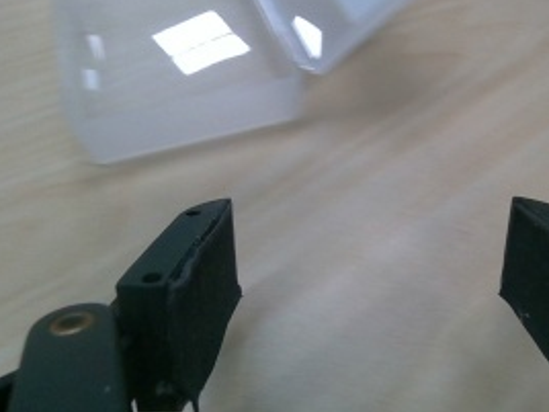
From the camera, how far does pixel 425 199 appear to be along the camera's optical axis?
13.6 centimetres

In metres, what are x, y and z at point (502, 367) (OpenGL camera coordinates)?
(0.058, -0.041, -0.107)

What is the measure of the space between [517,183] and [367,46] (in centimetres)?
8.2

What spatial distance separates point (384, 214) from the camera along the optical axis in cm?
13.4

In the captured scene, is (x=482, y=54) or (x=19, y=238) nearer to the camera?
(x=19, y=238)

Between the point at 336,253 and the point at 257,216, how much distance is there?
2.6cm

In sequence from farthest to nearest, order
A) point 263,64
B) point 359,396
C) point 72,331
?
point 263,64 → point 359,396 → point 72,331

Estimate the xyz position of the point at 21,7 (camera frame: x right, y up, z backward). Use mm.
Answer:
(-103, 82, -195)

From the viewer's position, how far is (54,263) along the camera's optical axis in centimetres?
12.9

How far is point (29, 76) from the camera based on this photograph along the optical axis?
17.1 cm

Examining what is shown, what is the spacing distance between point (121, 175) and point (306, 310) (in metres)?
0.072

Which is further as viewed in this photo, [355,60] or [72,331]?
[355,60]

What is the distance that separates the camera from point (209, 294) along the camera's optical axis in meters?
0.083

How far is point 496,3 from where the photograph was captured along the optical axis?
194 millimetres

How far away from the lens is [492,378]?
0.106m

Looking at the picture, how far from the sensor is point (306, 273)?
124mm

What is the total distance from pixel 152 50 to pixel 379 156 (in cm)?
9.9

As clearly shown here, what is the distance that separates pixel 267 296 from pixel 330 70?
0.094 meters

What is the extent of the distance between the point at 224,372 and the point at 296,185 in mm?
59

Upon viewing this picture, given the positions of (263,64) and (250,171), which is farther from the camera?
(263,64)

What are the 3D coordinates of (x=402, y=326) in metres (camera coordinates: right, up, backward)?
(0.034, -0.032, -0.114)

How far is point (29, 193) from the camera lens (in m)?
0.142

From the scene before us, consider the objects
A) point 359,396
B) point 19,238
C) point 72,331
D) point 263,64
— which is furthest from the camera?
point 263,64
